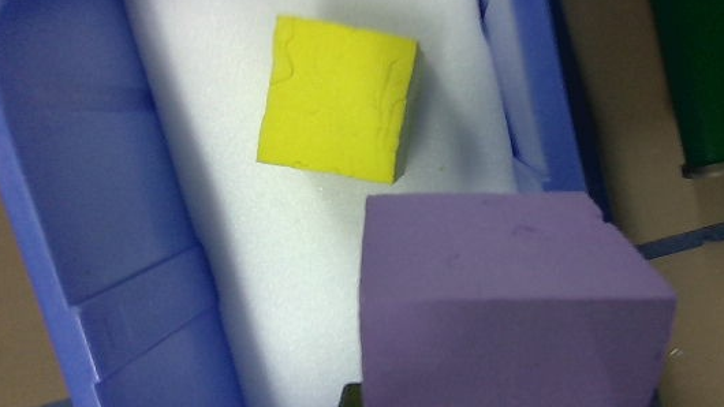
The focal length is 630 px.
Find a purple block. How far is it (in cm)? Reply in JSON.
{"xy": [515, 318], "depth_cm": 11.5}
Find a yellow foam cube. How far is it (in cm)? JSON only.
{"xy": [339, 86], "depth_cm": 25.8}
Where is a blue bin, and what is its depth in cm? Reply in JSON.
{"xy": [84, 168], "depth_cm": 25.8}
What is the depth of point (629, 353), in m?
0.118
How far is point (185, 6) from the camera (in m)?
0.316
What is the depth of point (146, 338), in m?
0.268
